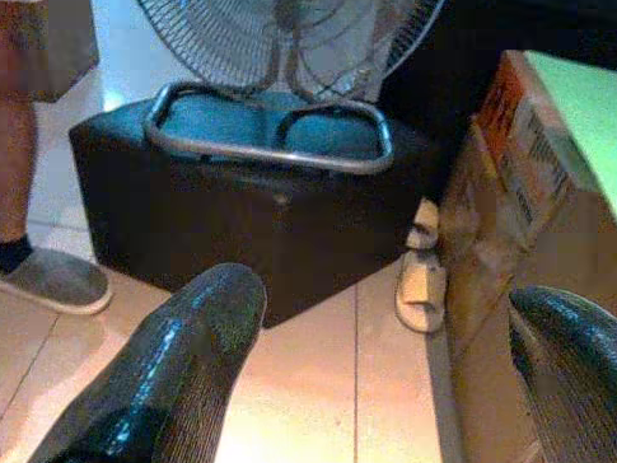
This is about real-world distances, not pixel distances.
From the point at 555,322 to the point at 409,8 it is 70.0 centimeters.
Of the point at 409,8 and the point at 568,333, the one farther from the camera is the point at 409,8.
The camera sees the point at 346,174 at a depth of 79.2 centimeters.
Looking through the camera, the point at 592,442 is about 6.8 centimeters away.
